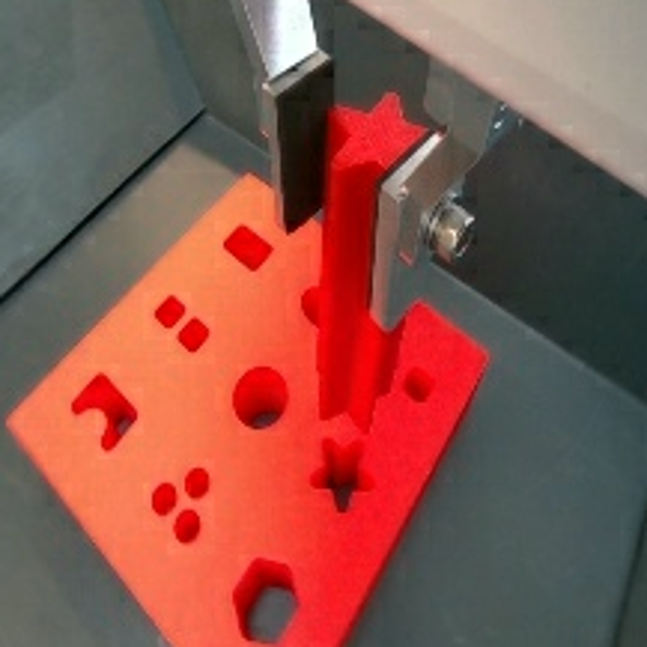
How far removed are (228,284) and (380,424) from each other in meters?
0.138

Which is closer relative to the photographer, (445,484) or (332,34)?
(445,484)

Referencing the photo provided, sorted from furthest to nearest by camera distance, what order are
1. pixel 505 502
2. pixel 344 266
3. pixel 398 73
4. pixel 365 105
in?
pixel 365 105
pixel 398 73
pixel 505 502
pixel 344 266

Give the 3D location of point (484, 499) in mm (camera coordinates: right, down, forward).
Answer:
(115, 94, 327)

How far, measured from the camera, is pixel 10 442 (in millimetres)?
344

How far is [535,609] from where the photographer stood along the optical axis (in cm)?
29.5

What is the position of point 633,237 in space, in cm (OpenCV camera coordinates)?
(21.4, -4.5, 31.8)

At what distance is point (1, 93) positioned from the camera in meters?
0.409

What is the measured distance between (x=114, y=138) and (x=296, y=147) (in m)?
0.388

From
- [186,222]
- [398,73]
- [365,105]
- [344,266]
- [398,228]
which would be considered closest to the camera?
[398,228]

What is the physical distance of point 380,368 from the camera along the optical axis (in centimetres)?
17.5

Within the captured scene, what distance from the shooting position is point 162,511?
281 mm

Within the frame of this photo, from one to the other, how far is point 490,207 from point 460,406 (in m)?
0.140

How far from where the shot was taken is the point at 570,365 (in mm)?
376

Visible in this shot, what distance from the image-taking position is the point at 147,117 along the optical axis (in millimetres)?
479

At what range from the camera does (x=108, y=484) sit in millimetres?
278

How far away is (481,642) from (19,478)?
0.329m

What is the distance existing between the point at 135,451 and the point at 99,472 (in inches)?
0.88

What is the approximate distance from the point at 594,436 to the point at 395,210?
31.5 cm

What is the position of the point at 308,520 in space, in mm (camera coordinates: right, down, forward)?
(-9, 86, 270)

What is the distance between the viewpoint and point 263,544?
10.38 inches

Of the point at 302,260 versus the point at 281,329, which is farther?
the point at 302,260

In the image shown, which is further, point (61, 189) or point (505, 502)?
point (61, 189)
